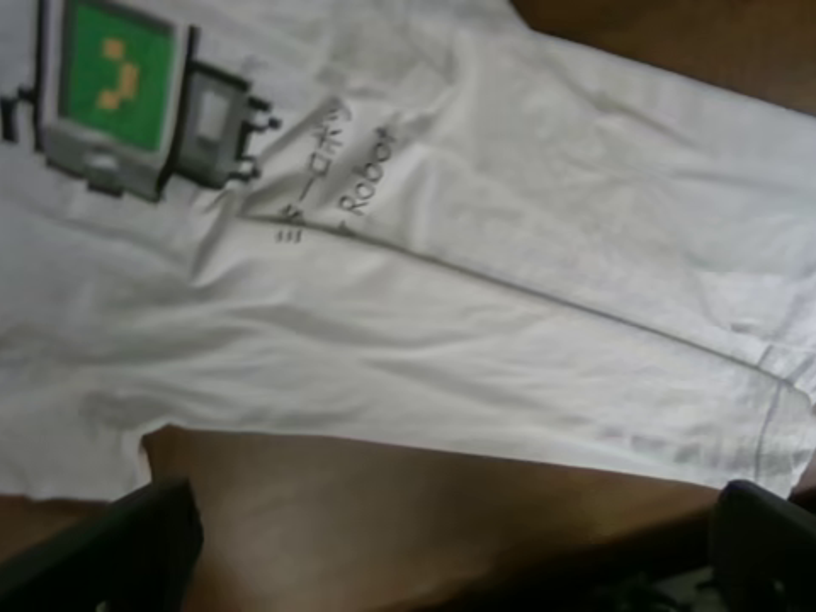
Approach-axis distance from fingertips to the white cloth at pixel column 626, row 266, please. That'd be 219mm.
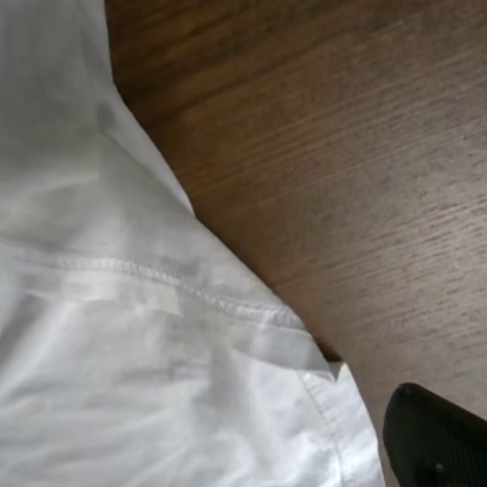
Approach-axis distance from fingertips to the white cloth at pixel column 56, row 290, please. That'd be 77mm.
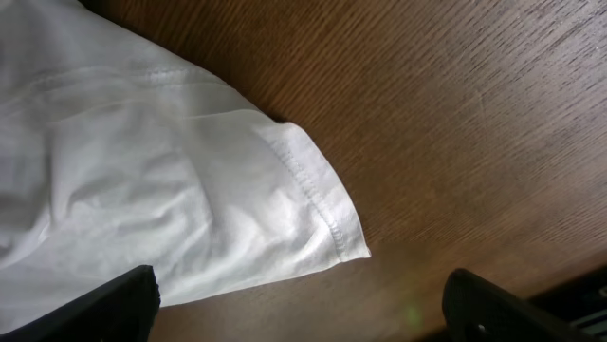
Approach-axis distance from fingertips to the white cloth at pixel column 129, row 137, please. That'd be 82mm.
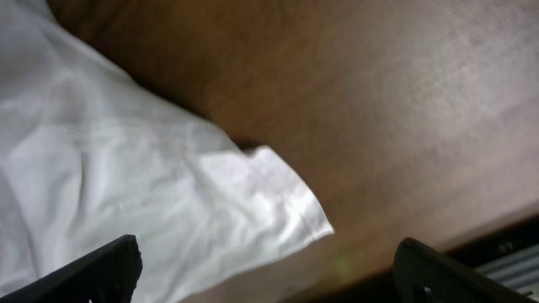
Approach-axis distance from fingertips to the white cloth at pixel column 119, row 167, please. That'd be 106mm.
